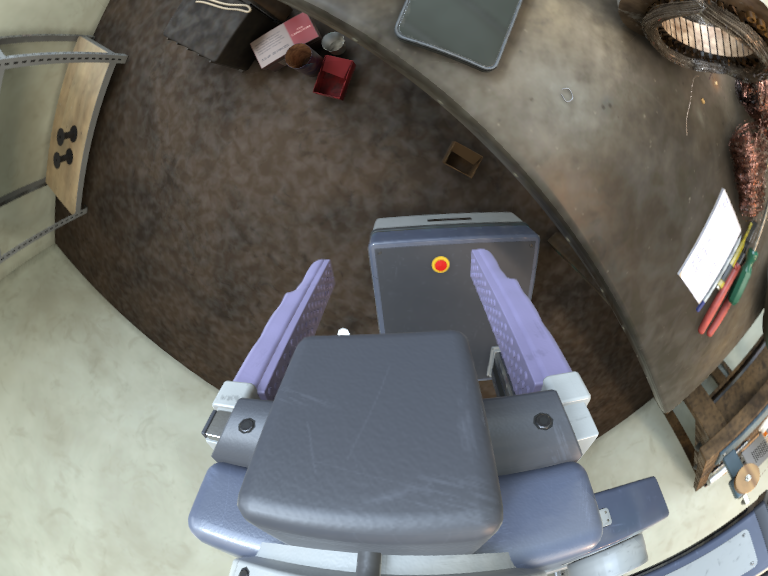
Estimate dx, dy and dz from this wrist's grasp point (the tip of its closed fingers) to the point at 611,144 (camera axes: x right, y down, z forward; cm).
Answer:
(18.3, -11.0, 0.5)

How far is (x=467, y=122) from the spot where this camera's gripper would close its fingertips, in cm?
13.4

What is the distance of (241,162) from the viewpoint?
89.9cm

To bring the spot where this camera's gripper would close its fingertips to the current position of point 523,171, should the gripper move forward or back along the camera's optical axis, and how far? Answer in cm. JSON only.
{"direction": "forward", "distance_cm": 3.2}

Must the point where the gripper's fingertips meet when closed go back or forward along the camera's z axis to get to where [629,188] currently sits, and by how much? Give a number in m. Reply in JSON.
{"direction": "forward", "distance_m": 0.021}

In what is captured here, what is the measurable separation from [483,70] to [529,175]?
0.292 feet

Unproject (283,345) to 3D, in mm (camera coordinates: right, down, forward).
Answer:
(-37, 21, 102)

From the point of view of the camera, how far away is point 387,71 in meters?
0.735

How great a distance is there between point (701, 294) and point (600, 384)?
1.562 m

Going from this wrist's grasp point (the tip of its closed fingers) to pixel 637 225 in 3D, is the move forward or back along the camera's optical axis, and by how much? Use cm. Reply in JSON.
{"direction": "forward", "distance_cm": 3.6}

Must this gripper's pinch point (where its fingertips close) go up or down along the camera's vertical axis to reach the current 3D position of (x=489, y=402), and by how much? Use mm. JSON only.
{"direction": "down", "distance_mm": 38}

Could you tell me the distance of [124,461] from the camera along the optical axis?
2.808 ft

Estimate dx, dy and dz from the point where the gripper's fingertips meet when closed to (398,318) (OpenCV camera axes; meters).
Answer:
(0.034, 0.104, 0.705)

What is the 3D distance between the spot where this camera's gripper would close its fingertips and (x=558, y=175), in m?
0.155

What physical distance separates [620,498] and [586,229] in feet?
1.293

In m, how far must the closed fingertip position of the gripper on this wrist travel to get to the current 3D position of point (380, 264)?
0.622

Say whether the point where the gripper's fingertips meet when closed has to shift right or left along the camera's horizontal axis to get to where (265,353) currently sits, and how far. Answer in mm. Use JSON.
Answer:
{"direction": "left", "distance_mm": 52}

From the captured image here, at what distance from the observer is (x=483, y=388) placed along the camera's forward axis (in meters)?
1.388

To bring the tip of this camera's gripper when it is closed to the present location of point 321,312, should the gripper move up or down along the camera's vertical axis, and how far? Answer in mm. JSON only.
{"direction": "down", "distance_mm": 25}

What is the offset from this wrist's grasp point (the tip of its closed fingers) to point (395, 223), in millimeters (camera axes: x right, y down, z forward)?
(25, -186, 714)
